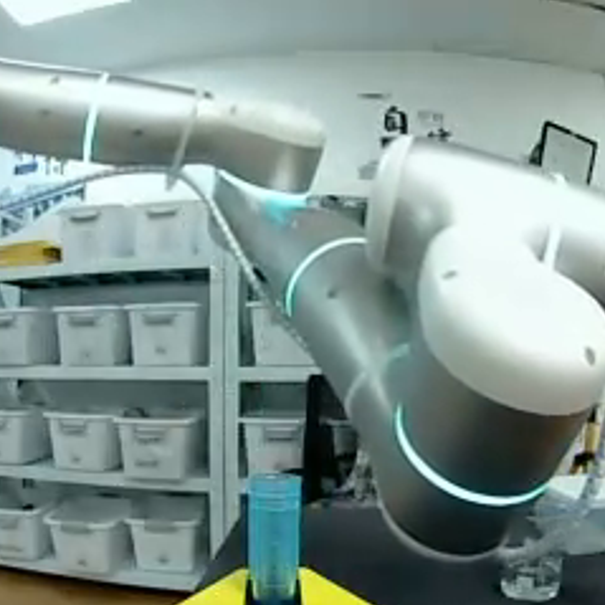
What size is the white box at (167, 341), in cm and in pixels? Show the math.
Physical size ≈ 23.7 cm
Edge pixels: (167, 302), (167, 365)
Apparent size = 365 − 302 = 63 px
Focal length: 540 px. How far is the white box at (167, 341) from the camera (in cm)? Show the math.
Depth = focal length × physical size / apparent size = 540 × 23.7 / 63 = 203.1 cm
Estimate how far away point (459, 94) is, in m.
2.31
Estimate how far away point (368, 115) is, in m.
2.36
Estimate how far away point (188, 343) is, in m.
1.97
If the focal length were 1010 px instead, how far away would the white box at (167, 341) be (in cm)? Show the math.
Depth = focal length × physical size / apparent size = 1010 × 23.7 / 63 = 380.0 cm
